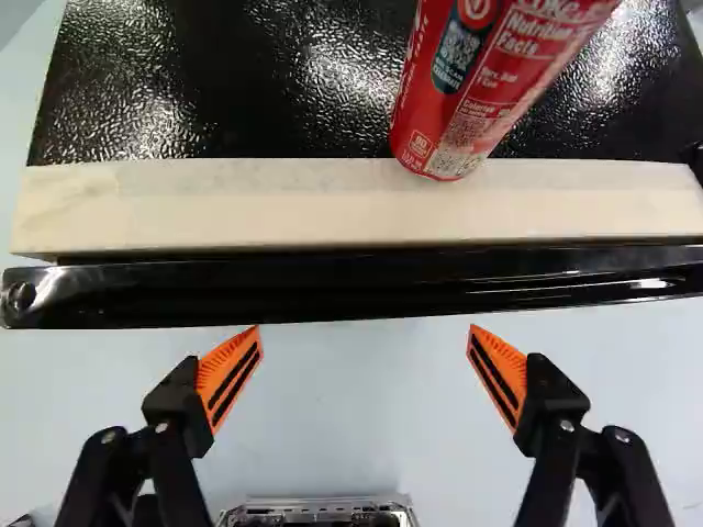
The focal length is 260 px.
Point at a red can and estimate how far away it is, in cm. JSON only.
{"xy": [499, 70], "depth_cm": 8.4}
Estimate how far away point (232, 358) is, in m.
0.145
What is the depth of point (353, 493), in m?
0.837
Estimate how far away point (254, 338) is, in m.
0.169
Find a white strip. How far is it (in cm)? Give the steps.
Position in the image: (183, 203)
Endpoints: (355, 159), (357, 244)
Size in the image = sqrt((357 - 355)**2 + (244 - 159)**2) = 85 px
True size ~ 5.0 cm
Distance = focal length * true size / size in the image = 260 * 5.0 / 85 = 15.3 cm
